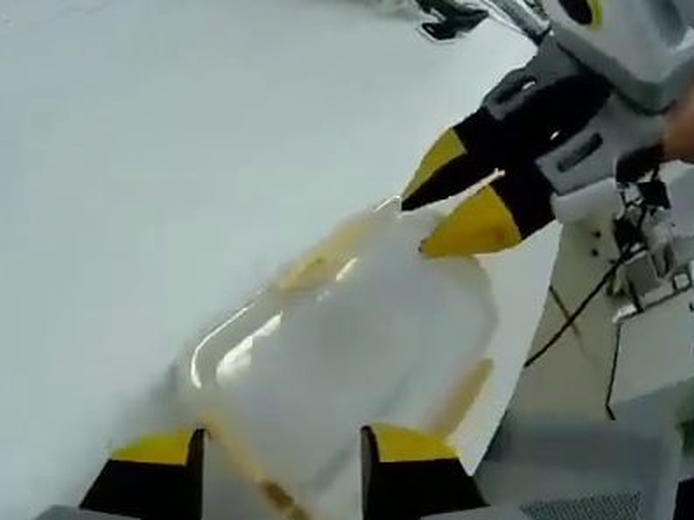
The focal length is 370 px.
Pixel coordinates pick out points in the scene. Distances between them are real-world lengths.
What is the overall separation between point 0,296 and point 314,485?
22.0 centimetres

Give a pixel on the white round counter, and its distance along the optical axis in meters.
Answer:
(11, 182), 0.168 meters

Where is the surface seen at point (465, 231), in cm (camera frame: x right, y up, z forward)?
(5.3, 1.2, 16.0)

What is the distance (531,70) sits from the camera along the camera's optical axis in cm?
16.3

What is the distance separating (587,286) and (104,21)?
2.68 m

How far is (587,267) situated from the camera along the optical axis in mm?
2236

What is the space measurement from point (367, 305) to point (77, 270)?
0.19m

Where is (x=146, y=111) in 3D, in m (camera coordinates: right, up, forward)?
(-0.154, 0.118, 0.244)

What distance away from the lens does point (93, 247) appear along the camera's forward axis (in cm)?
18.7

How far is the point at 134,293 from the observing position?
19.1 cm

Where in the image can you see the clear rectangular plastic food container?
(353, 351)

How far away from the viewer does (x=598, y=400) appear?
5.718ft

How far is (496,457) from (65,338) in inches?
13.53

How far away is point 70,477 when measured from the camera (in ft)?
0.42

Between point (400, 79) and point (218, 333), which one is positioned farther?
point (400, 79)

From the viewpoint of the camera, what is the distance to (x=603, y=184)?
0.12 m

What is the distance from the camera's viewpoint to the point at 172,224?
0.22m

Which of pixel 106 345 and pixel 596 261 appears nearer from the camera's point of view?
pixel 106 345

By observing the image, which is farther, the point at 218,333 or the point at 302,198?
the point at 302,198
